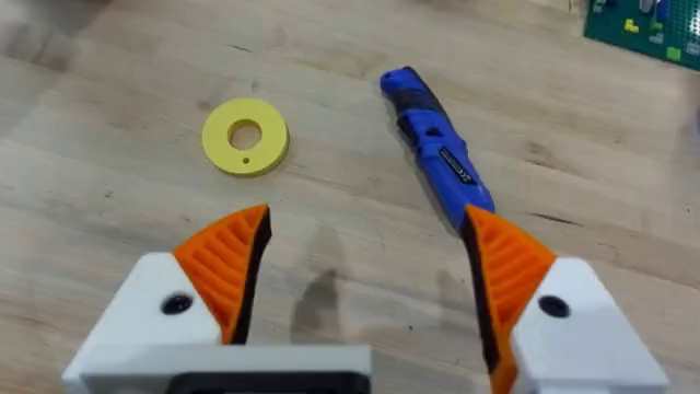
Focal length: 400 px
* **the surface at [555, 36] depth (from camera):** 51 centimetres.
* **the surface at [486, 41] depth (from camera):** 50 centimetres.
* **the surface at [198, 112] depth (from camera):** 45 centimetres.
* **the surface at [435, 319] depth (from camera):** 40 centimetres.
